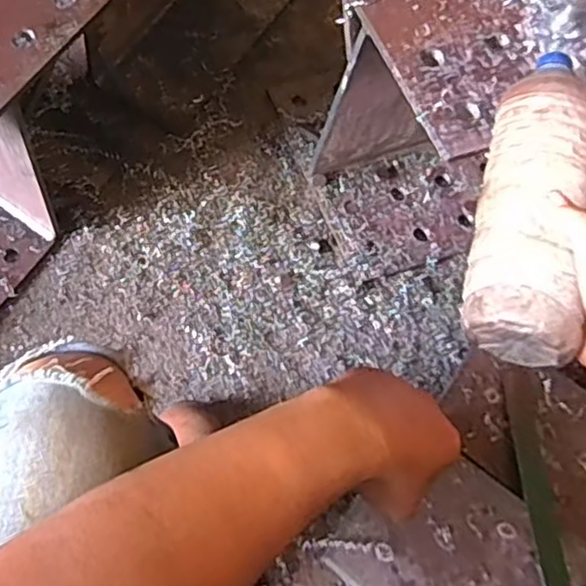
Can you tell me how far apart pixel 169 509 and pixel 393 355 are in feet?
2.335

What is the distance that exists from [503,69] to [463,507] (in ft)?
1.688

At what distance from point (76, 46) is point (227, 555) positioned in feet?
3.202

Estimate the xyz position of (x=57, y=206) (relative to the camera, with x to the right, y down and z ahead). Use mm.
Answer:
(-382, -137, 1026)

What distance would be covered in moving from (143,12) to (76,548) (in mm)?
977

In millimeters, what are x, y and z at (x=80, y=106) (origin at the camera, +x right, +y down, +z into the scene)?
(-373, -327, 1089)

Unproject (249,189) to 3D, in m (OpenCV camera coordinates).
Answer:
(-0.072, -0.172, 1.090)

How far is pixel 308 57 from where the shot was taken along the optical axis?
3.950ft

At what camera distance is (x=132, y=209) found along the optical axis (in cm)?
105.4

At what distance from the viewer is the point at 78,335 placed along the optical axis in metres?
0.969

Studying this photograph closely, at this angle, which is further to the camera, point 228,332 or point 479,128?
point 228,332

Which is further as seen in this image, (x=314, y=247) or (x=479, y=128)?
(x=314, y=247)

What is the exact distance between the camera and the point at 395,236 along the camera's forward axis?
43.49 inches

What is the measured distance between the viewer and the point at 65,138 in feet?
3.513

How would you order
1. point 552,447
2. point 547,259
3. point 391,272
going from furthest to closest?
point 391,272 > point 552,447 > point 547,259

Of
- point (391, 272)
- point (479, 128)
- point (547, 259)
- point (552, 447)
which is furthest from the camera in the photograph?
point (391, 272)

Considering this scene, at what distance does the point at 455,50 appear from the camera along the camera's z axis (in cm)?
75.3

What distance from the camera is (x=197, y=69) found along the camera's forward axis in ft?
3.777

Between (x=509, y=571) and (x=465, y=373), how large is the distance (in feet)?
0.737

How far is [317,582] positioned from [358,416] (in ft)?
1.874

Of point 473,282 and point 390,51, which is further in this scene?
point 390,51

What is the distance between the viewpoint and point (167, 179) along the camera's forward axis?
1087mm

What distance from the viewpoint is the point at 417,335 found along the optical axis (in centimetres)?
107.2
